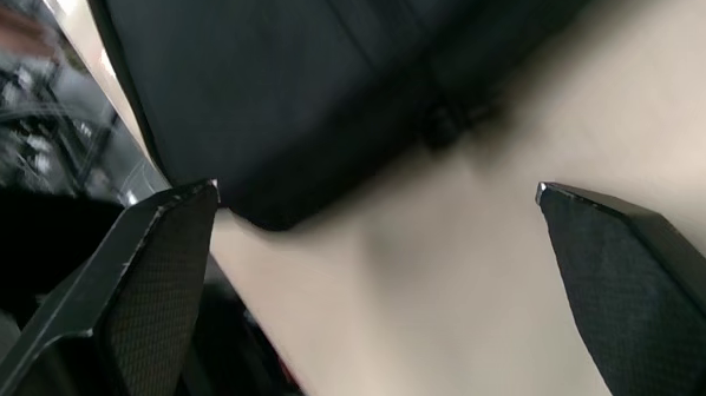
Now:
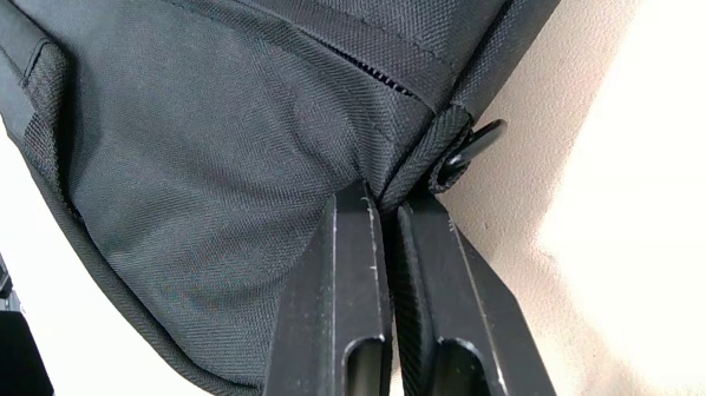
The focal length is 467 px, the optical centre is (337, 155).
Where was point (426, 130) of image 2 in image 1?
moved
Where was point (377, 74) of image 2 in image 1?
moved
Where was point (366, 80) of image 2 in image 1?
moved
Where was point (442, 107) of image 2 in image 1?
moved
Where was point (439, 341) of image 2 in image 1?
on the gripper
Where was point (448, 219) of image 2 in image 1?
on the gripper
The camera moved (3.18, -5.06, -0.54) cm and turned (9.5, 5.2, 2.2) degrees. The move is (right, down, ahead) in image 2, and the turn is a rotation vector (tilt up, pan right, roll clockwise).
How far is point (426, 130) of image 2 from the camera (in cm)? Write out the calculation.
In image 1: it moved, so can't triangulate
Depth by eye ~ 8.5 cm
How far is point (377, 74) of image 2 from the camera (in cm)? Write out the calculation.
In image 1: it moved, so can't triangulate
Depth by eye ~ 8.9 cm
